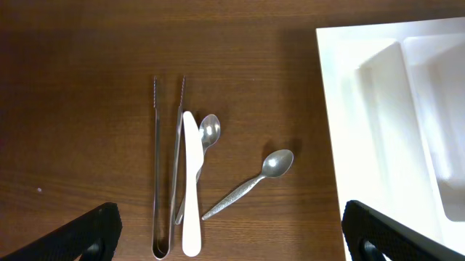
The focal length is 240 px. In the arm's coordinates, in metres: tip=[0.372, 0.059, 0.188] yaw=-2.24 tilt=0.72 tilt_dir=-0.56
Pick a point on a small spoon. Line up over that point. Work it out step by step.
Small spoon: pixel (251, 183)
Going straight down, the gripper lands at: (247, 200)
Gap right in the picture ~ 0.004 m
Gap up in the picture ~ 0.020 m
Picture right, in the arm's axes = (cos(yaw), sin(yaw)) = (cos(-2.24), sin(-2.24)) = (-0.620, -0.784)
Picture up, in the arm's axes = (-sin(yaw), cos(yaw)) = (0.784, -0.620)
Move = gap right * picture right + gap up * picture up = 0.004 * (-0.620, -0.784) + 0.020 * (0.784, -0.620) = (0.013, -0.016) m
Goal = tip + move = (0.372, 0.059) + (0.013, -0.016) = (0.385, 0.043) m
Length of the move = sqrt(0.013**2 + (-0.016)**2) = 0.021 m
Lined up before moving (within 0.02 m)? 0.021 >= 0.02, so no
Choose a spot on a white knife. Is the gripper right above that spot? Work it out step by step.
White knife: pixel (190, 189)
Going straight down, the gripper lands at: (247, 200)
Gap right in the picture ~ -0.071 m
Gap up in the picture ~ 0.012 m
Picture right, in the arm's axes = (cos(yaw), sin(yaw)) = (cos(-2.24), sin(-2.24)) = (-0.620, -0.784)
Picture up, in the arm's axes = (-sin(yaw), cos(yaw)) = (0.784, -0.620)
Move = gap right * picture right + gap up * picture up = -0.071 * (-0.620, -0.784) + 0.012 * (0.784, -0.620) = (0.053, 0.048) m
Goal = tip + move = (0.372, 0.059) + (0.053, 0.048) = (0.425, 0.107) m
Length of the move = sqrt(0.053**2 + 0.048**2) = 0.072 m
Lined up (within 0.02 m)? 0.072 >= 0.02, so no
